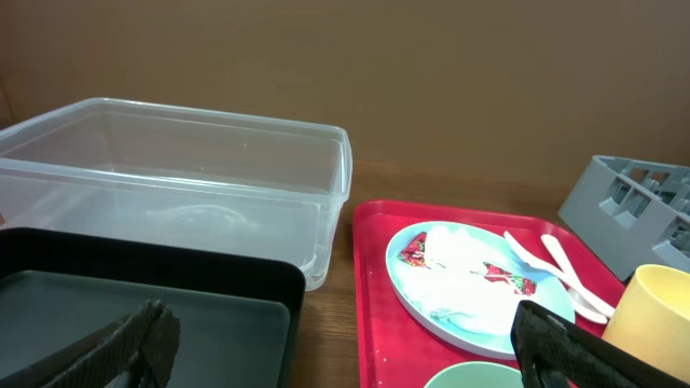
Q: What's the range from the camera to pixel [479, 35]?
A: 0.539 meters
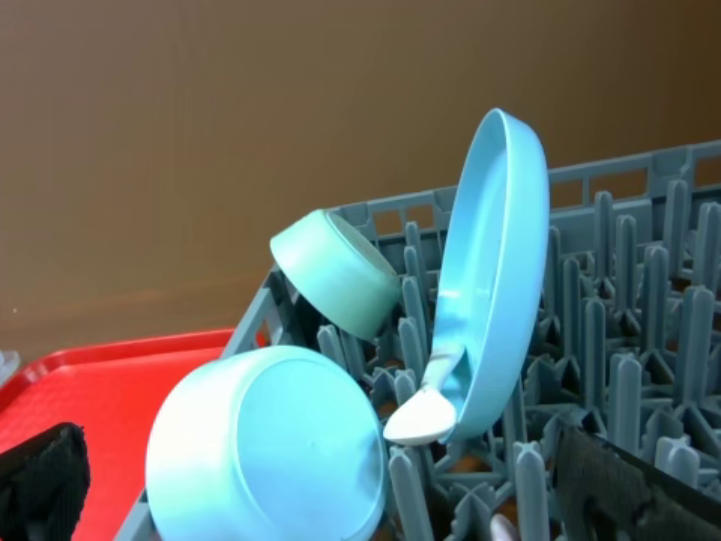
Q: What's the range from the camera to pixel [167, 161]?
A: 0.595 meters
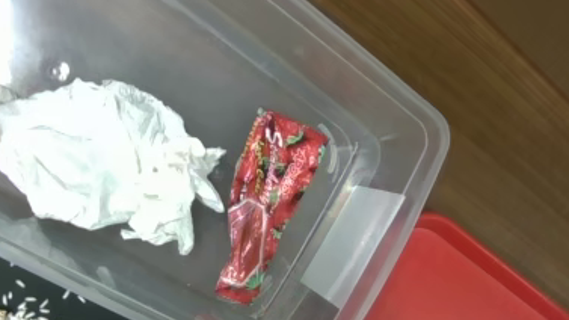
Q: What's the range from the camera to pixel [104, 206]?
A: 0.297 meters
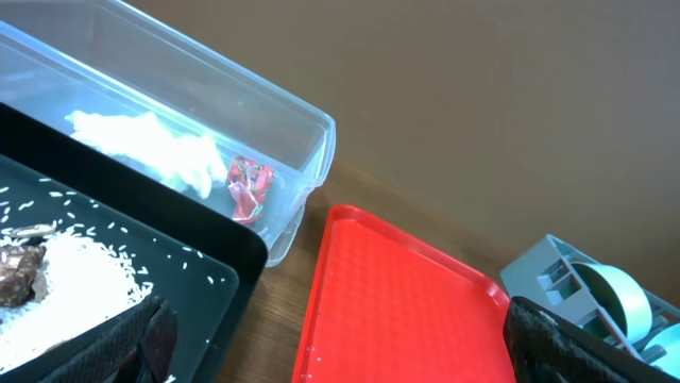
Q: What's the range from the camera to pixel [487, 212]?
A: 0.656 meters
